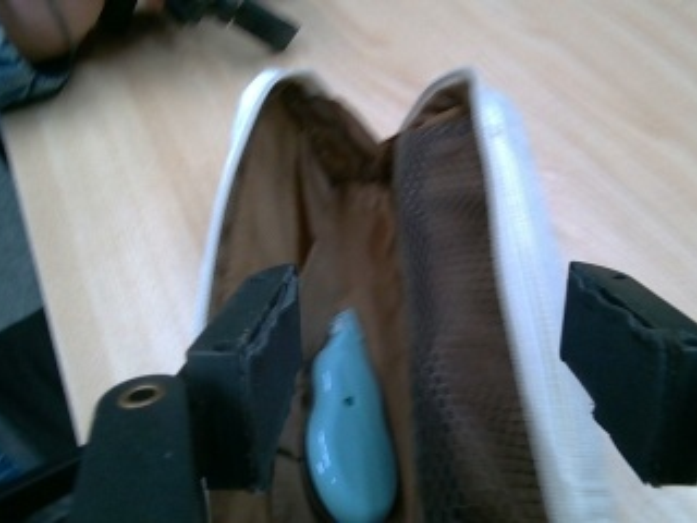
For this image, determine the depth of the pouch located at (x=367, y=219). Use inches. 10.2 inches.
From where this photo was taken, how far away is the spot at (x=610, y=162) in inches? 10.5 inches.
How far off is the spot at (x=308, y=151) from whoever took this picture in inches? 8.9 inches.
Could you estimate how far the spot at (x=521, y=367) is from the camera in inches? 4.7 inches.
Which one is more distant from the lens: the spot at (x=434, y=214) or the spot at (x=175, y=232)? The spot at (x=175, y=232).
distance from camera to the spot at (x=371, y=351) in inches? 8.7 inches.
